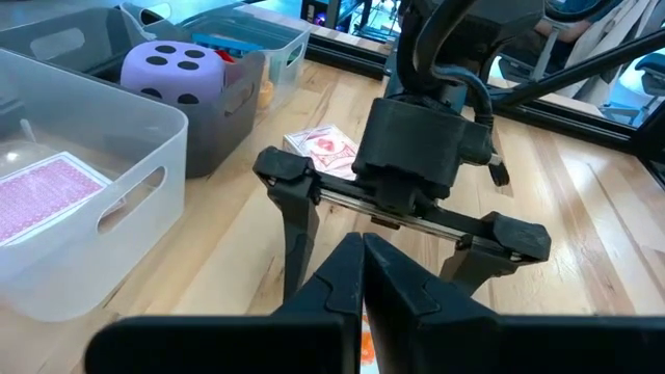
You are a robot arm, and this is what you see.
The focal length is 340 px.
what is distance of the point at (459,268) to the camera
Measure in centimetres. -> 19.4 cm
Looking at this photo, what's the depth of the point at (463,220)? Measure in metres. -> 0.211 m
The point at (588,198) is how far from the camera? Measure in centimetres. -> 40.8 cm
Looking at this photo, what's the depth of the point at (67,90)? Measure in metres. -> 0.257 m
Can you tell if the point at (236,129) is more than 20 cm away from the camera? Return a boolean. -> true
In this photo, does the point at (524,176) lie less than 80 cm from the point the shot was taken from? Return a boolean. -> true
